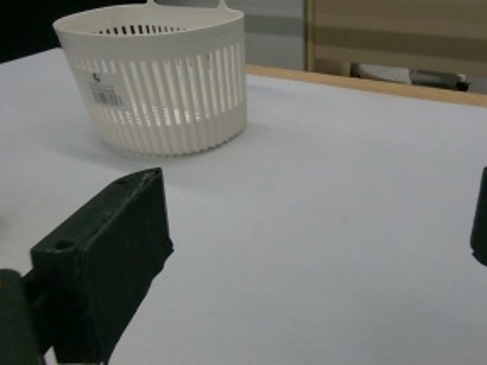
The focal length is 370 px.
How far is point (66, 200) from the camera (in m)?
0.257
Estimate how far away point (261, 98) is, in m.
0.408
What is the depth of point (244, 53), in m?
0.307
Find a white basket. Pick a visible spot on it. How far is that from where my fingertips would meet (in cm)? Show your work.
Where the fingertips would meet: pixel (317, 183), depth ≈ 11.2 cm
White basket: pixel (156, 56), depth ≈ 25.5 cm
Forward = object depth - fingertip depth = 25.5 - 11.2 = 14.3 cm
Right of the fingertips ≈ -10.0 cm
Down from the fingertips ≈ -8.0 cm
Distance = √(forward² + right² + down²) = √(14.3² + (-10.0)² + (-8.0)²) = 19.2 cm
